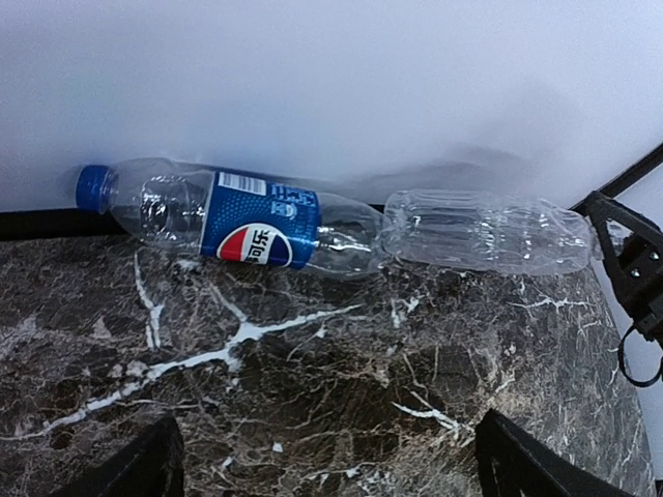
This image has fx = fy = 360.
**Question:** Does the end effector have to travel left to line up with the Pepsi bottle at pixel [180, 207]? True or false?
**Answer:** true

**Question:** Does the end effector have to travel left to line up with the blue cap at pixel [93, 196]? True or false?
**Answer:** true

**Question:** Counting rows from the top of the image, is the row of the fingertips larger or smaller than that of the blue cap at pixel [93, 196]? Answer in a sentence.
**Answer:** The row number is larger for the fingertips.

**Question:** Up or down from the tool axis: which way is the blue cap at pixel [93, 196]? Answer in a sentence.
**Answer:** In the gripper's frame, pointing straight at the blue cap at pixel [93, 196] requires the gripper to move up.

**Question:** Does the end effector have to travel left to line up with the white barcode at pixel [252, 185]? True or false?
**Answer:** true

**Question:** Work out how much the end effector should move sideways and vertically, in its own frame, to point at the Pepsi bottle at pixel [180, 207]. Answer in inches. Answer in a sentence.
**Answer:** To line the gripper up with the Pepsi bottle at pixel [180, 207] in its own frame, it should move 3.8 in to the left and 0.9 in up.

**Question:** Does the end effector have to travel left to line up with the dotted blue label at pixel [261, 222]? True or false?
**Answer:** true

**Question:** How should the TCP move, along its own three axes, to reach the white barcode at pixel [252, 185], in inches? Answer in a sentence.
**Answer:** The TCP reaches the white barcode at pixel [252, 185] after a tool-frame translation of 2.1 in to the left, 1.2 in up and 6.9 in forward.

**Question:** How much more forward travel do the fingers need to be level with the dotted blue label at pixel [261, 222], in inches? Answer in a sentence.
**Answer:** Measured along the approach axis, the fingertips are short of the dotted blue label at pixel [261, 222] by 6.3 in.

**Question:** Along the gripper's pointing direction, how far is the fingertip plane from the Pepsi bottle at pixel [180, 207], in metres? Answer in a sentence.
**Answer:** Counting only the direction the gripper points, the Pepsi bottle at pixel [180, 207] is ahead of the jaw tips by 0.151 m.

